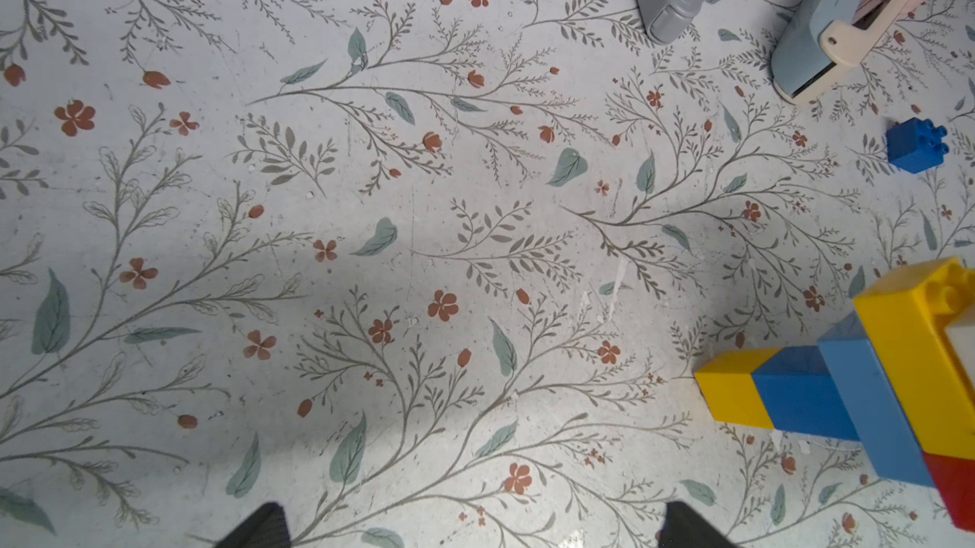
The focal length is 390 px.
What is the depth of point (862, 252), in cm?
31.2
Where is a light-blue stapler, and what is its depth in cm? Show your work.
Position in the image: (824, 47)
Edge pixels: (799, 6), (864, 57)
Apparent span = sqrt((864 - 799)**2 + (57 - 6)**2) = 83 px
Physical span ~ 6.2 cm
Distance = focal length * physical span / apparent span = 390 * 6.2 / 83 = 29.1 cm
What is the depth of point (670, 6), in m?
0.273
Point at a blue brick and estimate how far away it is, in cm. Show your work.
Position in the image: (916, 148)
Edge pixels: (915, 118), (919, 172)
Apparent span = sqrt((919 - 915)**2 + (172 - 118)**2) = 54 px
Physical span ~ 4.4 cm
Distance = focal length * physical span / apparent span = 390 * 4.4 / 54 = 31.8 cm
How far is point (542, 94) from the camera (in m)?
0.261
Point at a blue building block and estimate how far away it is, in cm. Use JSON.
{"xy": [859, 374], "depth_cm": 16.3}
